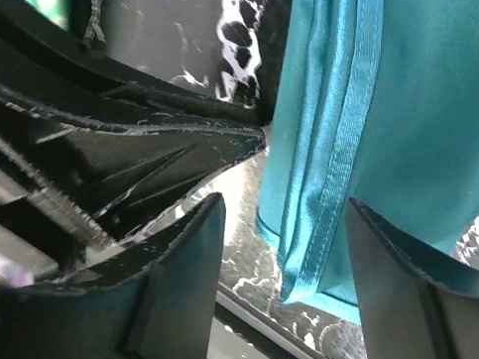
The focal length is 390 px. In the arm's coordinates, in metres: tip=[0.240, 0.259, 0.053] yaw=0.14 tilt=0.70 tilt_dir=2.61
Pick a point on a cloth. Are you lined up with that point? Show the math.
Cloth: at (438, 25)
Where the gripper would land if lowered vertically: (298, 191)
Offset right in the image ≈ 0.042 m
Offset up in the image ≈ 0.066 m
Image right, in the arm's axes = (cos(yaw), sin(yaw)) = (cos(0.14), sin(0.14)) = (0.990, 0.140)
Image up, in the arm's axes = (-sin(yaw), cos(yaw)) = (-0.140, 0.990)
Move = offset right × image right + offset up × image up = 0.042 × (0.990, 0.140) + 0.066 × (-0.140, 0.990) = (0.032, 0.071) m
New position = tip + move = (0.240, 0.259) + (0.032, 0.071) = (0.272, 0.330) m
Length of the move = √(0.032² + 0.071²) = 0.078 m
Lined up (within 0.02 m)? 0.078 ≥ 0.02, so no
